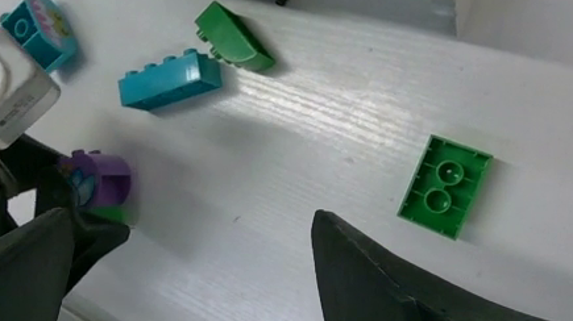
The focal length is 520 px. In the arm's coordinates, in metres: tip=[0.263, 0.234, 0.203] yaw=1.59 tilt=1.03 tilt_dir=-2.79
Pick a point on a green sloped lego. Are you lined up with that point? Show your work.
Green sloped lego: pixel (235, 37)
Where the gripper would land if lowered vertically: (352, 208)
Offset right in the image ≈ -0.059 m
Offset up in the image ≈ 0.104 m
Image right, in the arm's axes = (cos(yaw), sin(yaw)) = (cos(1.59), sin(1.59)) = (-0.019, 1.000)
Image up, in the arm's axes = (-sin(yaw), cos(yaw)) = (-1.000, -0.019)
Move = offset right × image right + offset up × image up = -0.059 × (-0.019, 1.000) + 0.104 × (-1.000, -0.019) = (-0.103, -0.061) m
Target = tip + move = (0.263, 0.234) + (-0.103, -0.061) = (0.160, 0.173) m
Distance to move = √((-0.103)² + (-0.061)²) = 0.120 m
Lined up (within 0.02 m)? 0.120 ≥ 0.02, so no
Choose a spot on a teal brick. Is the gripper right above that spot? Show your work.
Teal brick: pixel (169, 80)
Where the gripper would land if lowered vertically: (352, 208)
Offset right in the image ≈ -0.107 m
Offset up in the image ≈ 0.083 m
Image right, in the arm's axes = (cos(yaw), sin(yaw)) = (cos(1.59), sin(1.59)) = (-0.019, 1.000)
Image up, in the arm's axes = (-sin(yaw), cos(yaw)) = (-1.000, -0.019)
Move = offset right × image right + offset up × image up = -0.107 × (-0.019, 1.000) + 0.083 × (-1.000, -0.019) = (-0.081, -0.109) m
Target = tip + move = (0.263, 0.234) + (-0.081, -0.109) = (0.182, 0.125) m
Distance to move = √((-0.081)² + (-0.109)²) = 0.136 m
Lined up (within 0.02 m)? 0.136 ≥ 0.02, so no
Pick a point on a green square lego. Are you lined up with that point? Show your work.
Green square lego: pixel (445, 186)
Where the gripper would land if lowered vertically: (352, 208)
Offset right in the image ≈ 0.054 m
Offset up in the image ≈ 0.013 m
Image right, in the arm's axes = (cos(yaw), sin(yaw)) = (cos(1.59), sin(1.59)) = (-0.019, 1.000)
Image up, in the arm's axes = (-sin(yaw), cos(yaw)) = (-1.000, -0.019)
Move = offset right × image right + offset up × image up = 0.054 × (-0.019, 1.000) + 0.013 × (-1.000, -0.019) = (-0.014, 0.054) m
Target = tip + move = (0.263, 0.234) + (-0.014, 0.054) = (0.249, 0.288) m
Distance to move = √((-0.014)² + 0.054²) = 0.056 m
Lined up (within 0.02 m)? 0.056 ≥ 0.02, so no
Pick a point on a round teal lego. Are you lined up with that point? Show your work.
Round teal lego: pixel (42, 32)
Where the gripper would land if lowered vertically: (352, 208)
Offset right in the image ≈ -0.211 m
Offset up in the image ≈ 0.128 m
Image right, in the arm's axes = (cos(yaw), sin(yaw)) = (cos(1.59), sin(1.59)) = (-0.019, 1.000)
Image up, in the arm's axes = (-sin(yaw), cos(yaw)) = (-1.000, -0.019)
Move = offset right × image right + offset up × image up = -0.211 × (-0.019, 1.000) + 0.128 × (-1.000, -0.019) = (-0.124, -0.213) m
Target = tip + move = (0.263, 0.234) + (-0.124, -0.213) = (0.139, 0.021) m
Distance to move = √((-0.124)² + (-0.213)²) = 0.246 m
Lined up (within 0.02 m)? 0.246 ≥ 0.02, so no
